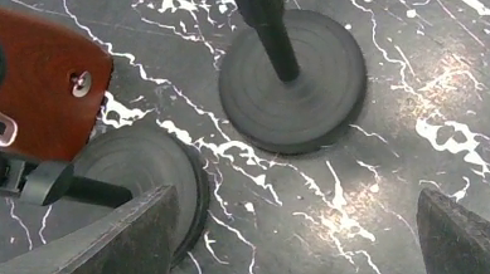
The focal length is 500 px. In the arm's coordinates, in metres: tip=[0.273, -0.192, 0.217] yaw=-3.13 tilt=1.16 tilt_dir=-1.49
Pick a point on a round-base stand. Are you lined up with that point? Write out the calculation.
Round-base stand: at (300, 116)
Spot straight below the gripper: (344, 245)
Gap right in the picture ~ -0.029 m
Gap up in the picture ~ 0.091 m
Picture right, in the arm's axes = (cos(yaw), sin(yaw)) = (cos(-3.13), sin(-3.13)) = (-1.000, -0.012)
Picture up, in the arm's axes = (-sin(yaw), cos(yaw)) = (0.012, -1.000)
Move = gap right * picture right + gap up * picture up = -0.029 * (-1.000, -0.012) + 0.091 * (0.012, -1.000) = (0.030, -0.091) m
Goal = tip + move = (0.273, -0.192) + (0.030, -0.091) = (0.303, -0.283) m
Distance to move = sqrt(0.030**2 + (-0.091)**2) = 0.096 m
Lined up (within 0.02 m)? 0.096 >= 0.02, so no
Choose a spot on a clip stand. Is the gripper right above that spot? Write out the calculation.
Clip stand: at (124, 164)
Spot straight below the gripper: (344, 245)
Gap right in the picture ~ -0.160 m
Gap up in the picture ~ 0.059 m
Picture right, in the arm's axes = (cos(yaw), sin(yaw)) = (cos(-3.13), sin(-3.13)) = (-1.000, -0.012)
Picture up, in the arm's axes = (-sin(yaw), cos(yaw)) = (0.012, -1.000)
Move = gap right * picture right + gap up * picture up = -0.160 * (-1.000, -0.012) + 0.059 * (0.012, -1.000) = (0.161, -0.057) m
Goal = tip + move = (0.273, -0.192) + (0.161, -0.057) = (0.434, -0.249) m
Distance to move = sqrt(0.161**2 + (-0.057)**2) = 0.171 m
Lined up (within 0.02 m)? 0.171 >= 0.02, so no
